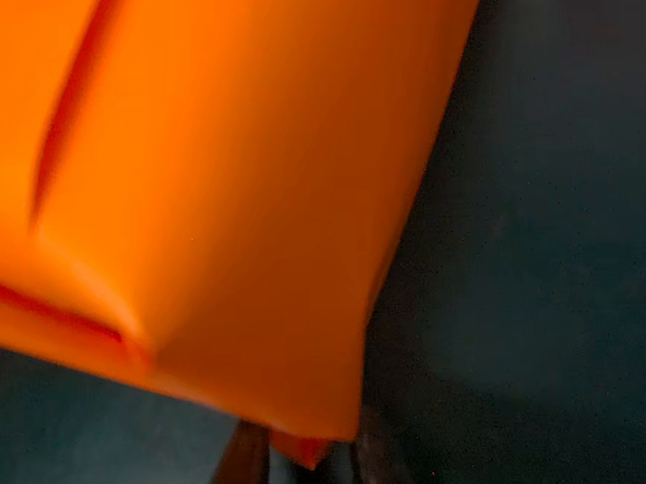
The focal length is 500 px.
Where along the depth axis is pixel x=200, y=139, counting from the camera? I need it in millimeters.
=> 57 mm.
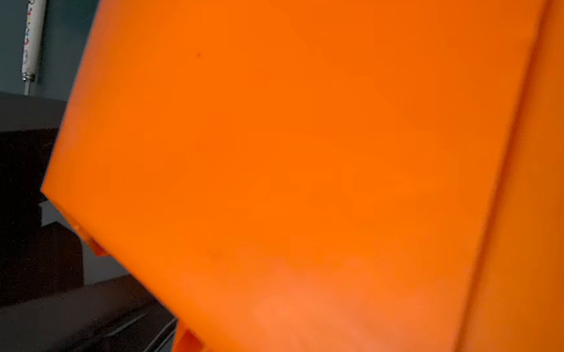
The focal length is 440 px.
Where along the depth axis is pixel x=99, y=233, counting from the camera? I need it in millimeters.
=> 101 mm.
